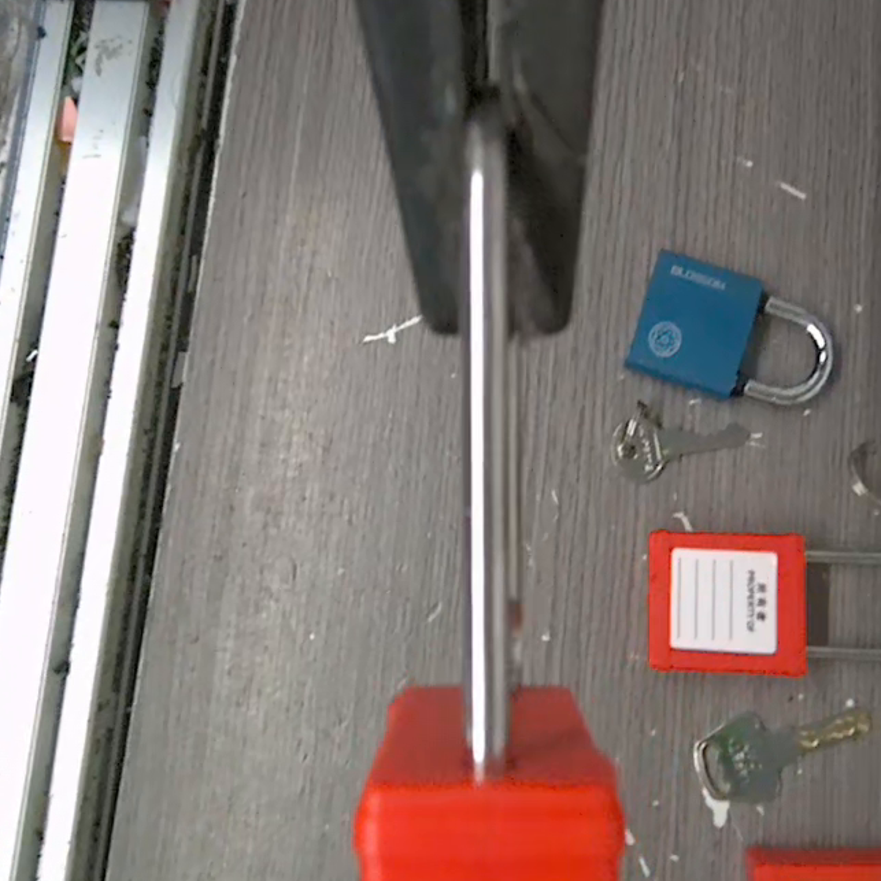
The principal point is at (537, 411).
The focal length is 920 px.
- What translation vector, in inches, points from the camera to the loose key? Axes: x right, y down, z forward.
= (3.3, 3.5, 11.0)
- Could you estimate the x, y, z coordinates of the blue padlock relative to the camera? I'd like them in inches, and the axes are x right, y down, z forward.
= (2.7, -1.2, 11.3)
